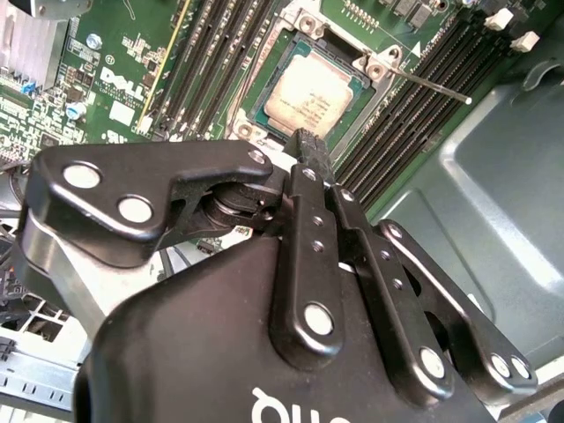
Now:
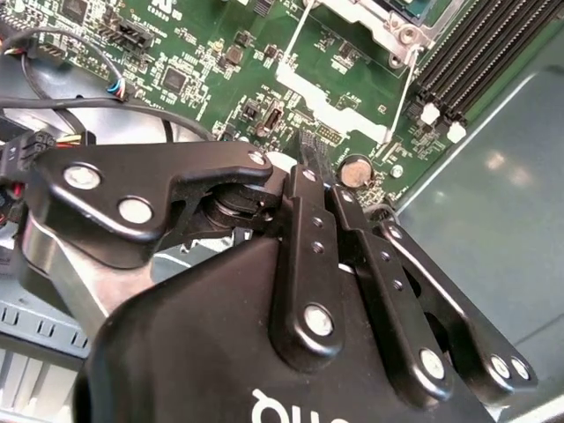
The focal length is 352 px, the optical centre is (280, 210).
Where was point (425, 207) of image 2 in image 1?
hidden
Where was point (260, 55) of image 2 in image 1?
hidden
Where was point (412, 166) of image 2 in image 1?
hidden
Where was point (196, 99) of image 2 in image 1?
hidden
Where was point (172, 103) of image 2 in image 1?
hidden
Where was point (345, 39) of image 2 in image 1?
hidden
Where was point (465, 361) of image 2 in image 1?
on the gripper
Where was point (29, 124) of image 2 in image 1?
hidden
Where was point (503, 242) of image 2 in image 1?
hidden
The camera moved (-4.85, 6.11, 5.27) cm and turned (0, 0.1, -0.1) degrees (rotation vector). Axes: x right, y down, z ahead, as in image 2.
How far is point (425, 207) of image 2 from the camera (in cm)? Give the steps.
In image 1: hidden, so can't triangulate
Depth ≈ 22.1 cm
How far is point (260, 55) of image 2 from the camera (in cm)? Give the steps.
In image 1: hidden, so can't triangulate
Depth ≈ 19.3 cm
